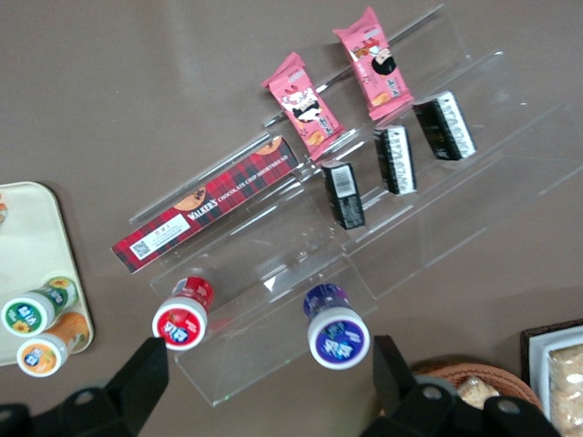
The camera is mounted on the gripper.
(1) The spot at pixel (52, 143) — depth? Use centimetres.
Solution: 48.2
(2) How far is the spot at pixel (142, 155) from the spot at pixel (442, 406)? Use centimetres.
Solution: 49.7
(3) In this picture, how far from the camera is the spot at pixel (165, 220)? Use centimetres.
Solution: 40.2
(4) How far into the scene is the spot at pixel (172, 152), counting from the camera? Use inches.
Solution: 19.5
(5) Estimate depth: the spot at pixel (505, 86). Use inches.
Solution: 20.1
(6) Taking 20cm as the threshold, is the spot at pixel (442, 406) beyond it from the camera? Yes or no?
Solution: no
